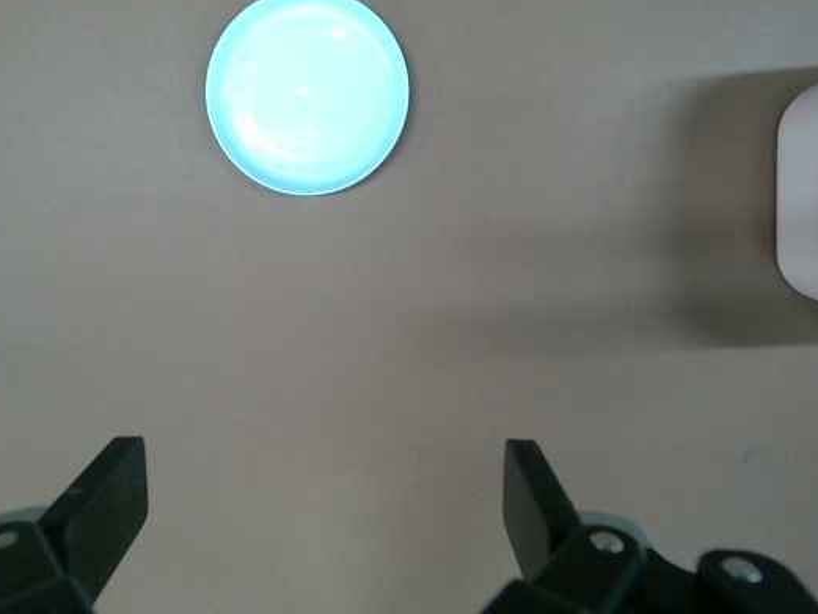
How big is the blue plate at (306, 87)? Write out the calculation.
True size ≈ 18.6 cm
Opposite edges: (235, 163), (379, 18)
Size in the image = √((379 - 235)² + (163 - 18)²) = 204 px
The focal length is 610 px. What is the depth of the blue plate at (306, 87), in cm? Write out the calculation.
Depth = focal length · true size / size in the image = 610 · 18.6 / 204 = 55.6 cm
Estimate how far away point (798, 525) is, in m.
0.60
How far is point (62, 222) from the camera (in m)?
0.59
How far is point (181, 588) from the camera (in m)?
0.63
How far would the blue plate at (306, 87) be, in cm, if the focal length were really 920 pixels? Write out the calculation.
Depth = focal length · true size / size in the image = 920 · 18.6 / 204 = 83.9 cm
